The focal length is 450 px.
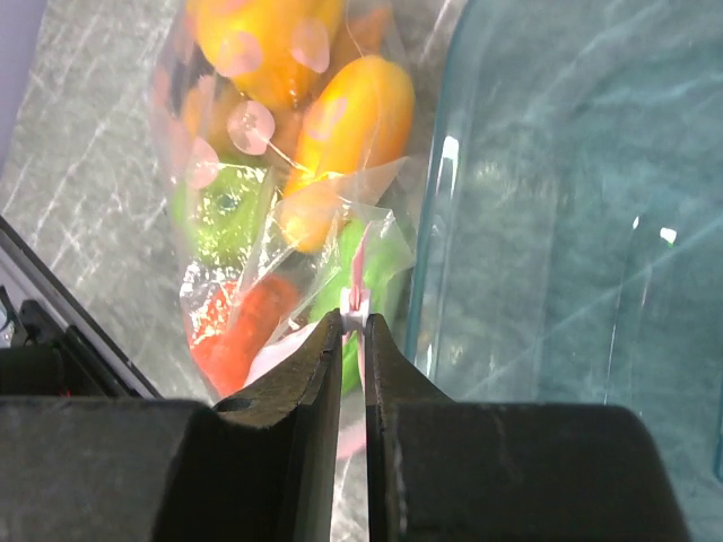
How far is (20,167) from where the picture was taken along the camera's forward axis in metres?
0.539

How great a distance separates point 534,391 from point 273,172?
0.615ft

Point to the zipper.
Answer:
(357, 277)

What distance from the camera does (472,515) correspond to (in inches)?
1.14

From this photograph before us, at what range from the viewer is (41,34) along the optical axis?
521 millimetres

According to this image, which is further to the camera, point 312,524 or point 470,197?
point 470,197

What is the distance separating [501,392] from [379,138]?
15.6 cm

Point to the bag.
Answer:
[198,169]

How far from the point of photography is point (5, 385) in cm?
40.6

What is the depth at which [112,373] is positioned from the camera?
0.431 m

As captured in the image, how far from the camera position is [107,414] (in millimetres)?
33

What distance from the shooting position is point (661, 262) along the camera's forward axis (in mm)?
211

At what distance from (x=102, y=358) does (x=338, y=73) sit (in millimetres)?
378

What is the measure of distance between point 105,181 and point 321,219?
330 mm

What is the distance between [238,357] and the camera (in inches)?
9.96

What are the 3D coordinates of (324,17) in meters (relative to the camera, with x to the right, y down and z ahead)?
(-0.026, -0.143, 0.250)

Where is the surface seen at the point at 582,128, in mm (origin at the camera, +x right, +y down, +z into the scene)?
(111, -73, 230)

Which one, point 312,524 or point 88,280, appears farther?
point 88,280

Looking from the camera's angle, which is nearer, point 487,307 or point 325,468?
point 325,468
